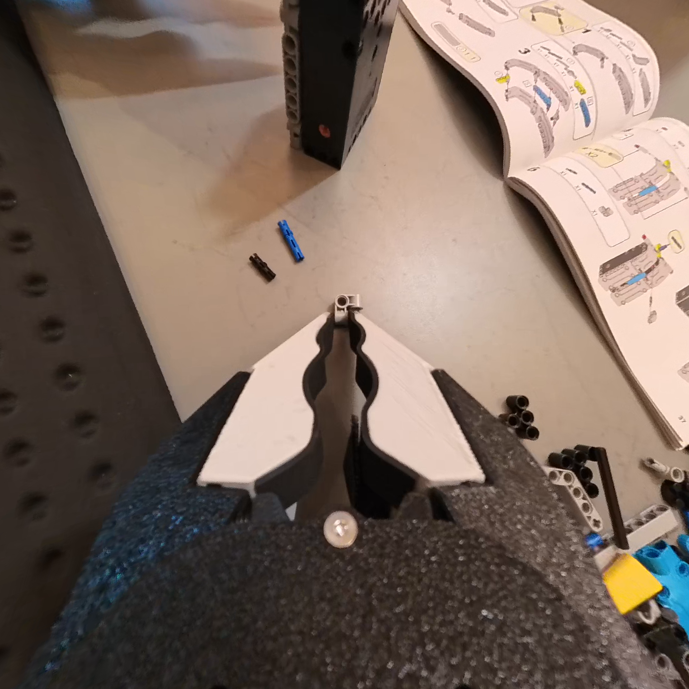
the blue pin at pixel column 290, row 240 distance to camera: 15.7cm
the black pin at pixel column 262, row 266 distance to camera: 15.2cm
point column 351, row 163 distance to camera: 17.5cm
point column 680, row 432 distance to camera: 16.1cm
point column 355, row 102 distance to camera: 14.0cm
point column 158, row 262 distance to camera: 15.1cm
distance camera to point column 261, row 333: 15.1cm
